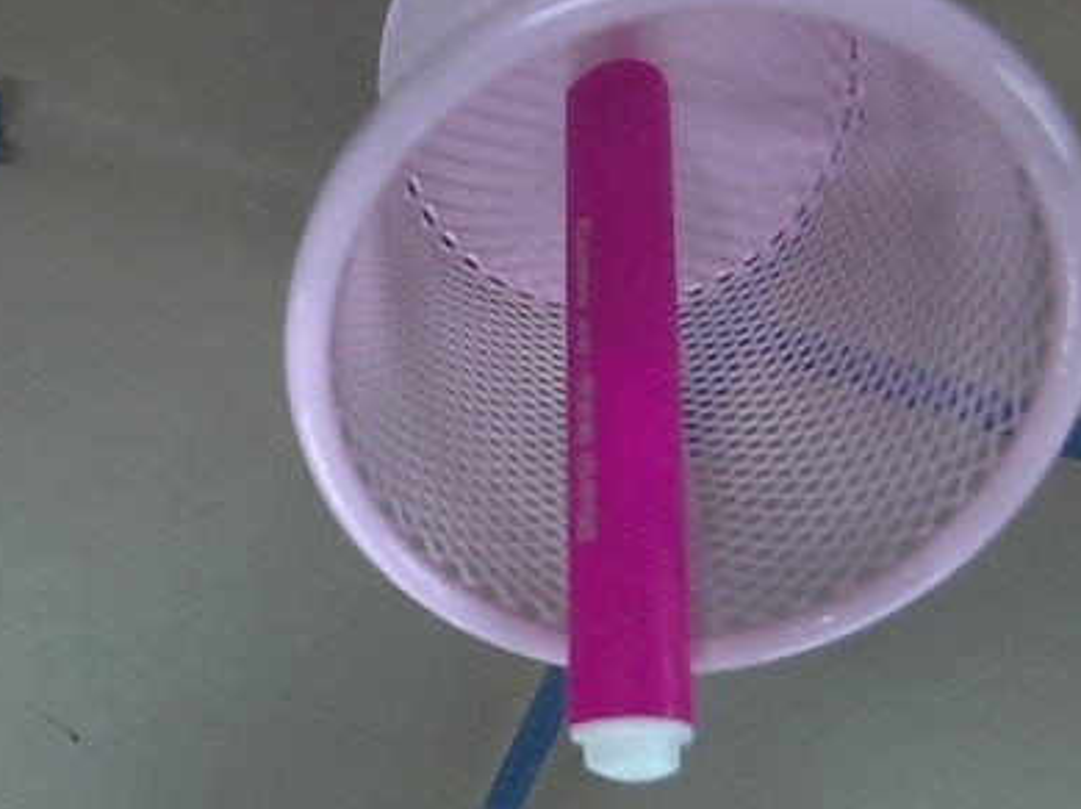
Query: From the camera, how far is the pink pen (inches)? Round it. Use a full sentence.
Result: The depth of the pink pen is 6 inches.
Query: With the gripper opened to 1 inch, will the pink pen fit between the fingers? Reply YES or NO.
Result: YES
